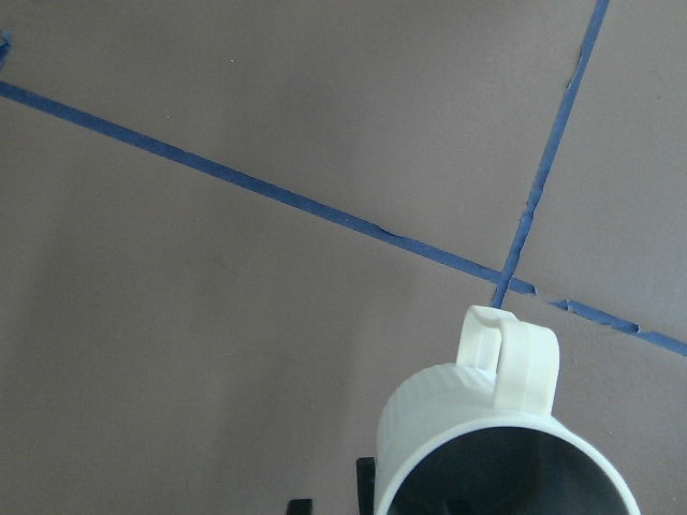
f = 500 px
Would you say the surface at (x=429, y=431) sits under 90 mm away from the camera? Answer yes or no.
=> No
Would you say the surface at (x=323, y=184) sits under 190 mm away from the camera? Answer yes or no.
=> No
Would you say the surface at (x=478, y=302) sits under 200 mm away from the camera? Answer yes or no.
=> No
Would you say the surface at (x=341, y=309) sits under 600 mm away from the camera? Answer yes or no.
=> Yes
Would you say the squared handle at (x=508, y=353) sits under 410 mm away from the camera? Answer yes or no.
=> Yes
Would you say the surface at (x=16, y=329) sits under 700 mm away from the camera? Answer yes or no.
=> Yes
